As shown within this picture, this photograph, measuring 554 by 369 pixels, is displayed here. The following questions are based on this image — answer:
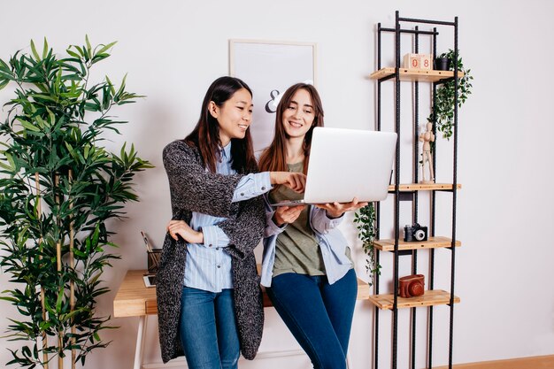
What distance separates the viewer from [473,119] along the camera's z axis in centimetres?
257

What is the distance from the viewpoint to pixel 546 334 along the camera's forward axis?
9.02ft

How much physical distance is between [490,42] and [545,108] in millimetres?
506

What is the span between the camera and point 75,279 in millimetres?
1948

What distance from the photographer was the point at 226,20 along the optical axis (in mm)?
2244

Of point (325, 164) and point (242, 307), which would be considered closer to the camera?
point (325, 164)

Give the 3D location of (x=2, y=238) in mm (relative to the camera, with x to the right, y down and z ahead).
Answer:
(-1252, 246, 2141)

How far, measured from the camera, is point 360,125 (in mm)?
2432

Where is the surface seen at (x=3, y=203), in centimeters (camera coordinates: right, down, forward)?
(-109, 8, 187)

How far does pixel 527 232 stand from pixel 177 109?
81.4 inches

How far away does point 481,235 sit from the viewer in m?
2.63

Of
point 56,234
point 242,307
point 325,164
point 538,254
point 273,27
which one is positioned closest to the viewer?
point 325,164

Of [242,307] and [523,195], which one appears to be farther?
[523,195]

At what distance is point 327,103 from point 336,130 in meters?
1.10

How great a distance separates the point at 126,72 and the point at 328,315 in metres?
1.41

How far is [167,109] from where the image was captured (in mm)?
2209

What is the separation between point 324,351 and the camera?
5.06 feet

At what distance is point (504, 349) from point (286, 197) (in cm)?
182

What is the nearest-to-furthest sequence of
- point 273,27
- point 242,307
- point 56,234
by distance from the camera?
1. point 242,307
2. point 56,234
3. point 273,27

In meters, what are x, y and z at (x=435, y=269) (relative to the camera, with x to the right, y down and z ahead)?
(0.87, 0.47, 2.59)

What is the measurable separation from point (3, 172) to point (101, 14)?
0.82 metres

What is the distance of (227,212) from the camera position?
1.46m

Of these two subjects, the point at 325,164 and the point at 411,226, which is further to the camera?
the point at 411,226
